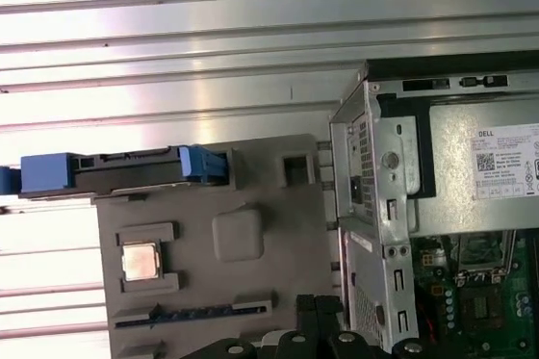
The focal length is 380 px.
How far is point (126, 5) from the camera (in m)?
0.384
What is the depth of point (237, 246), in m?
0.230
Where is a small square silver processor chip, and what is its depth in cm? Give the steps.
Pixel: (141, 257)
Edge pixels: (122, 261), (159, 261)
Apparent size = 159 - 122 = 37 px
True size ≈ 3.4 cm
Depth = focal length * true size / apparent size = 380 * 3.4 / 37 = 34.9 cm
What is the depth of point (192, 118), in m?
0.380
